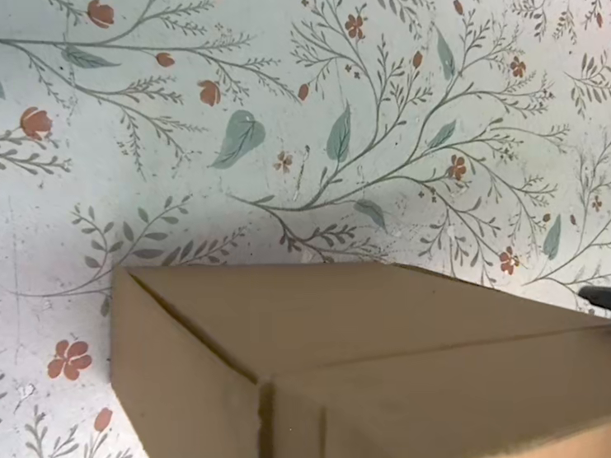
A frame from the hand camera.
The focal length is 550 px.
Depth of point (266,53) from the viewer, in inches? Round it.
11 inches
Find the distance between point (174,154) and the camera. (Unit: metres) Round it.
0.26 metres
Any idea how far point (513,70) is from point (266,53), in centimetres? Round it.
19 centimetres
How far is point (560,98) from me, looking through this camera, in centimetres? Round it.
41 centimetres
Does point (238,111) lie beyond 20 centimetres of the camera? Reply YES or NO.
YES
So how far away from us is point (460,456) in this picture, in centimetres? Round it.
8 centimetres
